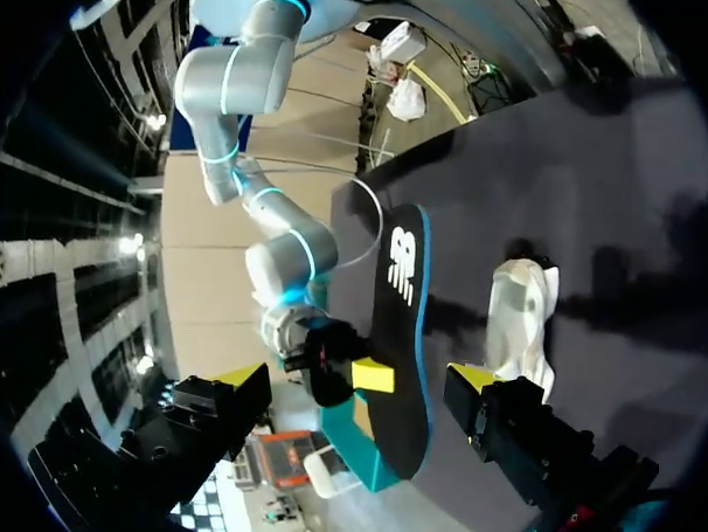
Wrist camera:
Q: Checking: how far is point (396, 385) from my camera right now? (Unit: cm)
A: About 19.0cm.
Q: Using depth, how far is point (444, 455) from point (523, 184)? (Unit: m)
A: My estimate is 0.615m.
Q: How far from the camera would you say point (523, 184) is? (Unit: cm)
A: Point (523, 184) sits about 33.9cm away.
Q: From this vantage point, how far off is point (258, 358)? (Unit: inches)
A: That's 91.9in.
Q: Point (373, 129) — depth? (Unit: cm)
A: 226.6cm from the camera.
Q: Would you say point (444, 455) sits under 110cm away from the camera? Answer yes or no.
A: yes
